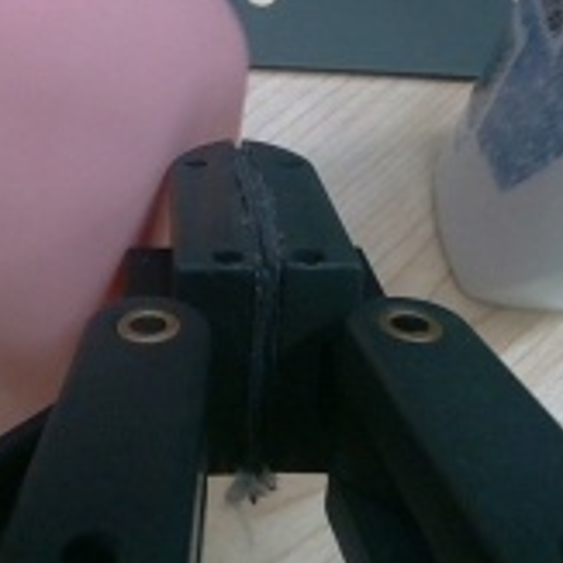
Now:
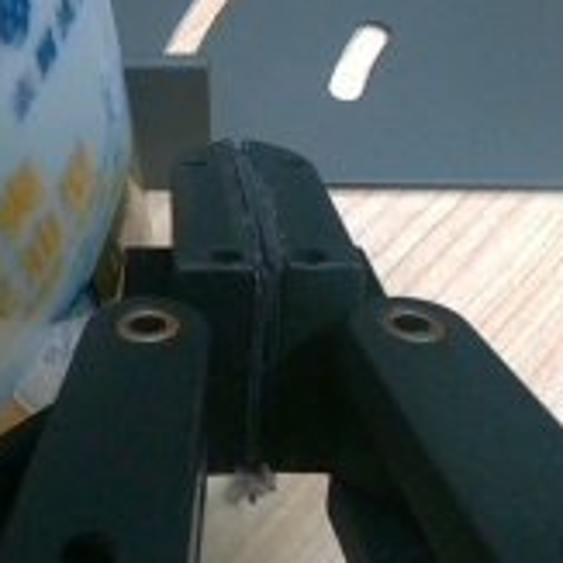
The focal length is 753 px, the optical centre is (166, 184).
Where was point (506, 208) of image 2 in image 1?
[378, 89]
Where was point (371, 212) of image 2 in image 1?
[272, 87]
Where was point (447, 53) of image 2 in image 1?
out of view
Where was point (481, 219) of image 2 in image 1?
[358, 96]
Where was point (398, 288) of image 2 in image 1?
[288, 140]
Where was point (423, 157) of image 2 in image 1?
[317, 49]
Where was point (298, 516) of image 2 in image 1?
hidden
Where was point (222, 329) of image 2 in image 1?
on the gripper
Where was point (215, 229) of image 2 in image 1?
on the gripper
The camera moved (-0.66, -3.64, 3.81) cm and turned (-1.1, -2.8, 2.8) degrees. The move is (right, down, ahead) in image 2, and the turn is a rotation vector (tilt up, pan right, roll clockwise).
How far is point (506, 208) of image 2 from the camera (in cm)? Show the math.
Match in image 1: (378, 89)
Lens distortion: small
Corrected for the turn = (378, 89) rotated by (1.1, 2.8, -2.8) degrees = (414, 61)
Shift in y = 61 - 208 = -147 px
Pixels from centre = 61 - 184 = -123 px
Depth = (focal length · move down - pixels from centre · move ahead) / shift = (753 · (-3.64) - (-123) · 3.81) / (-147) = (-2740.92 - (-468.63)) / (-147) = -2272.29 / (-147) = 15.5 cm
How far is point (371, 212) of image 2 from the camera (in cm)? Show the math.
Match in image 1: (272, 87)
Lens distortion: small
Corrected for the turn = (272, 87) rotated by (1.1, 2.8, -2.8) degrees = (305, 65)
Shift in y = 65 - 212 = -147 px
Pixels from centre = 65 - 184 = -119 px
Depth = (focal length · move down - pixels from centre · move ahead) / shift = (753 · (-3.64) - (-119) · 3.81) / (-147) = (-2740.92 - (-453.39)) / (-147) = -2287.53 / (-147) = 15.6 cm
